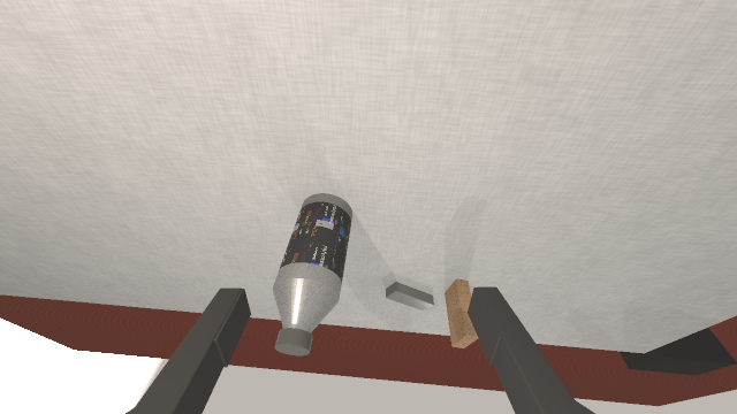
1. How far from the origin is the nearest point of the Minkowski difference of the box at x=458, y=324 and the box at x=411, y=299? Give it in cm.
2.2
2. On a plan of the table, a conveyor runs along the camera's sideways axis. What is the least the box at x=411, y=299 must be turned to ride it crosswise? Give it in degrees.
64
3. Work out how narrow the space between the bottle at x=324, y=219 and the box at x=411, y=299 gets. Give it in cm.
15.8
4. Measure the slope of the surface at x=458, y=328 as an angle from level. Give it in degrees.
89
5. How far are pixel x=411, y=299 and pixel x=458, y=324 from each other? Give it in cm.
8.7
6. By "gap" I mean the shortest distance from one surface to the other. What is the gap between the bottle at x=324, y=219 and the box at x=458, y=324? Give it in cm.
20.9
